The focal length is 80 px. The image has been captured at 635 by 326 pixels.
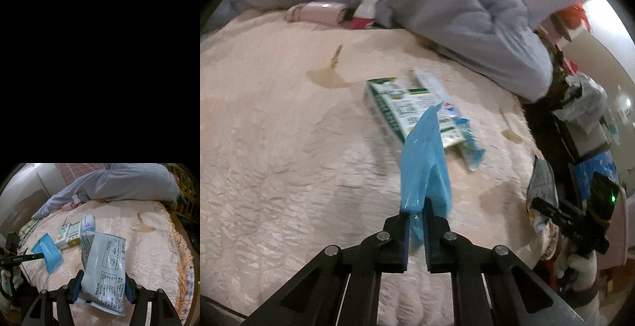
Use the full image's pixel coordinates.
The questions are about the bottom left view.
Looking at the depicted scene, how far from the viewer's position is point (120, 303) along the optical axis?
0.245 feet

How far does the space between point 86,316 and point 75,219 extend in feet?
1.306

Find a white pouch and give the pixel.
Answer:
(104, 269)

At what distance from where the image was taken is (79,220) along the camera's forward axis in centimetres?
34.5

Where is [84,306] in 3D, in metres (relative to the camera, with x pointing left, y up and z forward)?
(0.030, -0.103, 0.117)

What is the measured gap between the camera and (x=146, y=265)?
126 millimetres

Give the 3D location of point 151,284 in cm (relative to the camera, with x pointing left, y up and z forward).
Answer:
(-8.7, -5.6, 10.3)

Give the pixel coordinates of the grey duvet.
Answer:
(125, 181)

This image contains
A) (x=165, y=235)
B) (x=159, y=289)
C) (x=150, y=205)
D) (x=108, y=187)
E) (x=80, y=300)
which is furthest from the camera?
(x=108, y=187)

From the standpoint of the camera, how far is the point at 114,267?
87 mm

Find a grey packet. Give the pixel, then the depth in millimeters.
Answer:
[106, 263], 86 millimeters

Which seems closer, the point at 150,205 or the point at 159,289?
the point at 159,289

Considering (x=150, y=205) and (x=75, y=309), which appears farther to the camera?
(x=150, y=205)

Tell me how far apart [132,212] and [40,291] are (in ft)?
1.377

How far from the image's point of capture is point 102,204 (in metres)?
0.343

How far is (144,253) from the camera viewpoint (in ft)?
0.463

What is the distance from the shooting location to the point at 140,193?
0.190 meters

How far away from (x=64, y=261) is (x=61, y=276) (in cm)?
4.9

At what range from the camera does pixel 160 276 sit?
0.338 ft

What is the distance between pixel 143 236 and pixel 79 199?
450mm
